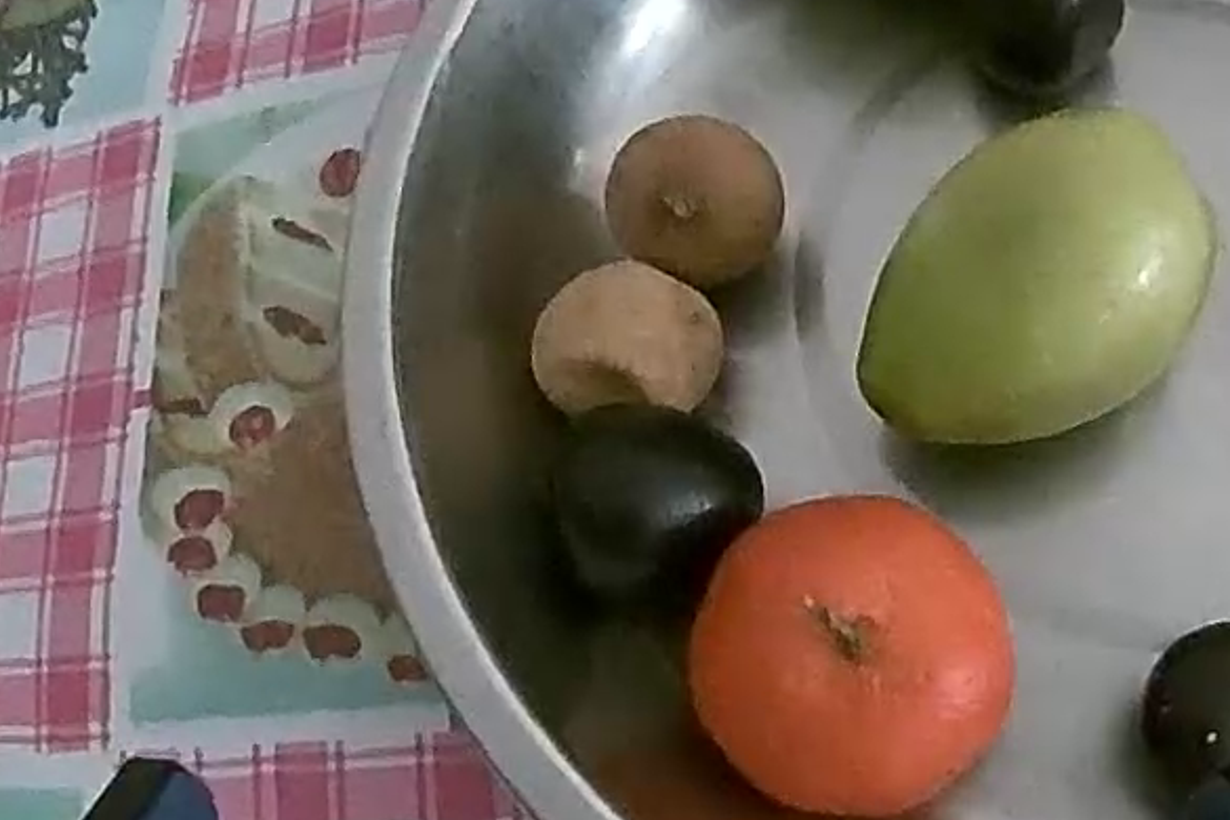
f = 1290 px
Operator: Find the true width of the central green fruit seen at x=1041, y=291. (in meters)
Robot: Width-wise, the central green fruit seen at x=1041, y=291 comes in at 0.052 m.
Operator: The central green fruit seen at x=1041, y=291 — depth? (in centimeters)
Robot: The estimated depth of the central green fruit seen at x=1041, y=291 from the camera is 15.6 cm.
